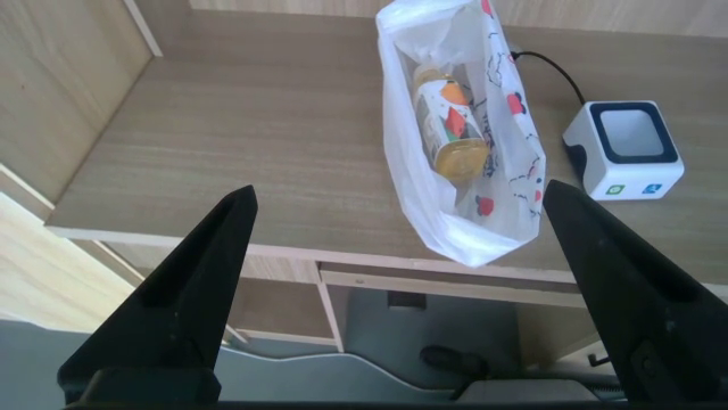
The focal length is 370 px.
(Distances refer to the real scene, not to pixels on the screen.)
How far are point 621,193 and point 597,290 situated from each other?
0.43m

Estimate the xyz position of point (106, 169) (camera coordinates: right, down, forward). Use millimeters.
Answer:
(-331, -57, 483)

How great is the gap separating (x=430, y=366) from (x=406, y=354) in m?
0.07

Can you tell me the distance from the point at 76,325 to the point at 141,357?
119.0 cm

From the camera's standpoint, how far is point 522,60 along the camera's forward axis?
61.6 cm

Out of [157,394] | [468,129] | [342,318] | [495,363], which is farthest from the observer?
[495,363]

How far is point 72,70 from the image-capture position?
0.47 m

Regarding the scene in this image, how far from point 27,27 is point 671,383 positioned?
591 mm

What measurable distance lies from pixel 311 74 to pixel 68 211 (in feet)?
1.23

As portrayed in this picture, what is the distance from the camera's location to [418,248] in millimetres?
423

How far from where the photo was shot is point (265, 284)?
1006mm

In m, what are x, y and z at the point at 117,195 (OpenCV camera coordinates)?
(-0.302, -0.022, 0.461)

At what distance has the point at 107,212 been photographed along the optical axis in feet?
1.47

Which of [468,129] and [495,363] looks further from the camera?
[495,363]

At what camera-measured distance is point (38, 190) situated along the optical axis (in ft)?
1.43

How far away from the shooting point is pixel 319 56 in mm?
613

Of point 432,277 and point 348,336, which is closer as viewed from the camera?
point 432,277

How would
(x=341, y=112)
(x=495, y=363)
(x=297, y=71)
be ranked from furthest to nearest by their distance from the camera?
(x=495, y=363) → (x=297, y=71) → (x=341, y=112)

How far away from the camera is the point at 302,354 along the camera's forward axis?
1.02m

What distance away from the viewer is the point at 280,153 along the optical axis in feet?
1.64

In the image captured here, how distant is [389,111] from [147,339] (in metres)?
0.37

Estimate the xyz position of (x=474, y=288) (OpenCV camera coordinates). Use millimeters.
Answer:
(155, 104, 516)

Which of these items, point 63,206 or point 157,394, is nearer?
point 157,394
